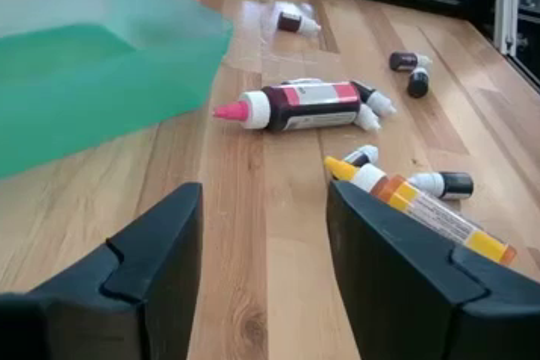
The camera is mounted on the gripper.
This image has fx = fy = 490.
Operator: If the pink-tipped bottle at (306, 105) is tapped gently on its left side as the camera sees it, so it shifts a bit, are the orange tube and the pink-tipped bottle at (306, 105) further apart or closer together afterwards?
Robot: Closer together.
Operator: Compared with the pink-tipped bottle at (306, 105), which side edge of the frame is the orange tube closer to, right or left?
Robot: Right.
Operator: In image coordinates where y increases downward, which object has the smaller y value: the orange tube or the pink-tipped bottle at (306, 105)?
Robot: The pink-tipped bottle.
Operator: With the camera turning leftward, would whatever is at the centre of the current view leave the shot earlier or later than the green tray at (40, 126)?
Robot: Earlier.
